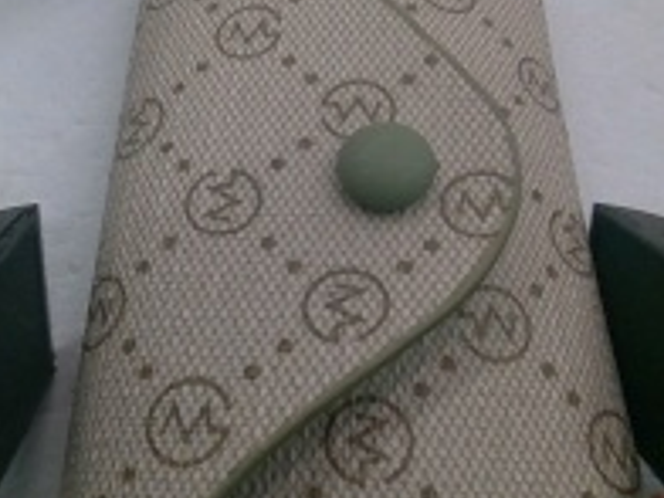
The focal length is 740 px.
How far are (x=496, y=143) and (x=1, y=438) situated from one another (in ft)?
0.21

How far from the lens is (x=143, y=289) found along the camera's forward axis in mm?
78

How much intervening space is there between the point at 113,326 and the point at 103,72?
0.06m

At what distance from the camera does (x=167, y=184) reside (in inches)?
3.28

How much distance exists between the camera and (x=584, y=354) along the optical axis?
0.274 ft

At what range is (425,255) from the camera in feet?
0.25

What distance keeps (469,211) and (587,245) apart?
0.055 feet

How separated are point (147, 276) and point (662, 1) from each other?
11.1 centimetres

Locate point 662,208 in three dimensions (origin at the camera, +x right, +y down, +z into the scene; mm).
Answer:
(50, -6, 120)

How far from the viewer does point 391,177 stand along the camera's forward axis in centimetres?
7.7

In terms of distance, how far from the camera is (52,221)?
10.7 centimetres

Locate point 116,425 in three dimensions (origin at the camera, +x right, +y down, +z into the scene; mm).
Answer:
(-22, 18, 72)

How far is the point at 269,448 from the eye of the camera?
2.75 inches

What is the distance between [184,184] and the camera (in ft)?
0.27

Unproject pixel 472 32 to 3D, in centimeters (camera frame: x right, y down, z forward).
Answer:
(1.8, -2.9, 10.0)

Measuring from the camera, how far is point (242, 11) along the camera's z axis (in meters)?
0.09

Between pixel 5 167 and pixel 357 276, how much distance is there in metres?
0.07
